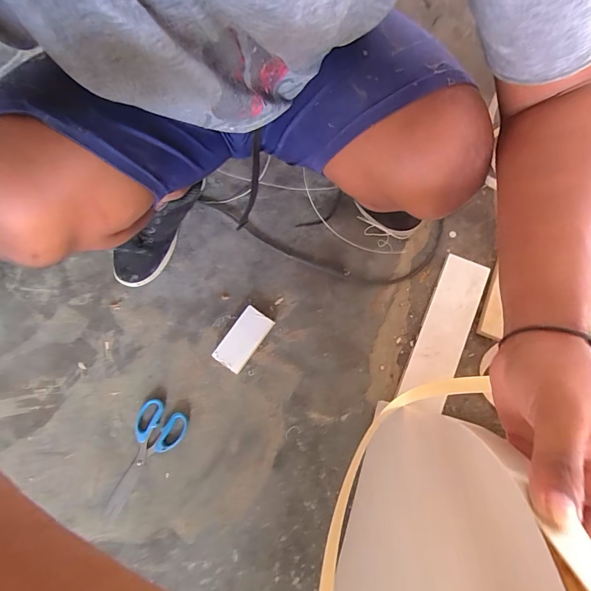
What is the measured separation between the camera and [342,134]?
344mm

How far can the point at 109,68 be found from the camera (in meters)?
0.23

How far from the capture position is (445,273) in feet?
2.12

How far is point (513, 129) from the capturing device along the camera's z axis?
1.008 ft

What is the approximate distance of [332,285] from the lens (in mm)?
665

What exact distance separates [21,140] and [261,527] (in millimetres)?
588

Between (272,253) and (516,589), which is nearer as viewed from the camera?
(516,589)

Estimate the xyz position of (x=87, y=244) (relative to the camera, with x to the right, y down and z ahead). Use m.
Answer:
(-0.208, -0.051, 0.363)

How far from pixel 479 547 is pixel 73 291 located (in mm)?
727

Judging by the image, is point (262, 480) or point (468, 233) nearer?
point (262, 480)

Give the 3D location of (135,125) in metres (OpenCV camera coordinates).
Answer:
(-0.159, -0.170, 0.361)

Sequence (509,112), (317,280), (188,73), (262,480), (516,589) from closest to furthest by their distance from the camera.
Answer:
(516,589), (188,73), (509,112), (262,480), (317,280)

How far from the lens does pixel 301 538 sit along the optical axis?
0.57 metres

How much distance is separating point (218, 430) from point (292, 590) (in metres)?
0.26

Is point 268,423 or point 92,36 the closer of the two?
point 92,36

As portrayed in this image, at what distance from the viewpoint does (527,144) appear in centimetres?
28.9

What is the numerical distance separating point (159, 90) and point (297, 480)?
1.845 ft

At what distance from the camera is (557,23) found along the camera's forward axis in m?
0.24

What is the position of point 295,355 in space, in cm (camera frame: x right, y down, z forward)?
(0.0, 10.6, 63.6)

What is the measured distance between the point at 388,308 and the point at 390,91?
407 millimetres

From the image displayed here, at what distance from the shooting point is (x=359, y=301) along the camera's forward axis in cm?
65.6

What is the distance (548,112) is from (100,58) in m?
0.33

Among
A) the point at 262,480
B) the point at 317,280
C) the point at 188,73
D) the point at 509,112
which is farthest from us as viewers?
the point at 317,280
